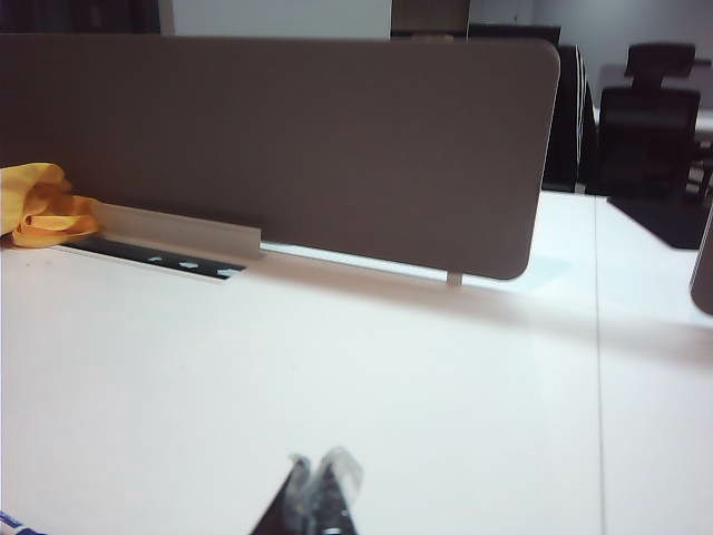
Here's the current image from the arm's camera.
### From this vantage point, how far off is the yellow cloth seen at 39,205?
Looks like 36.3 in.

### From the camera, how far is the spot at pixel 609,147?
The depth is 104.2 in.

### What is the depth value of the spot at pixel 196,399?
19.4 in or so.

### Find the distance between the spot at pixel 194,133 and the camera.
Roughly 33.2 in.

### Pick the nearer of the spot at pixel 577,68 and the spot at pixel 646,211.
Closer: the spot at pixel 646,211

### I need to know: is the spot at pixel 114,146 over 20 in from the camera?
Yes

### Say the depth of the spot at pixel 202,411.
The camera is 18.8 in from the spot at pixel 202,411.

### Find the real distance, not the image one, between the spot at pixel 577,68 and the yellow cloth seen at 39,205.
I get 94.0 in.

